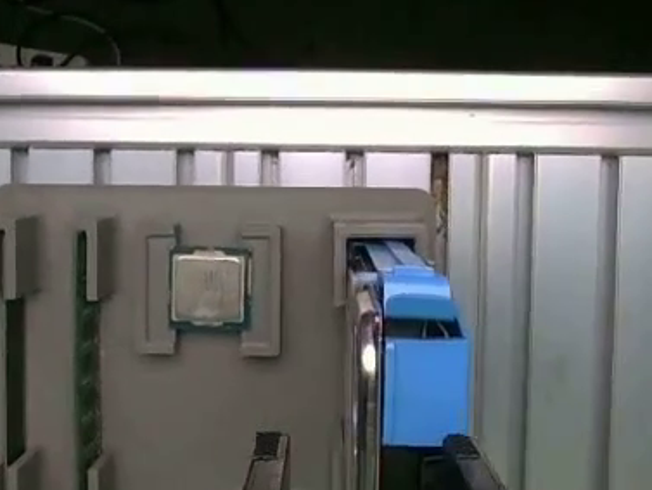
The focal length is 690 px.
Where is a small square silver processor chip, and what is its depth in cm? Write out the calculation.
Location: (208, 277)
Edges: (210, 250), (210, 326)
Apparent span = 326 − 250 = 76 px
Real span ≈ 3.4 cm
Depth = focal length × real span / apparent span = 690 × 3.4 / 76 = 30.9 cm
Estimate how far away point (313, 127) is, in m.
0.322
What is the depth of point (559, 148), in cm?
32.1
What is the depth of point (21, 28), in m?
1.155
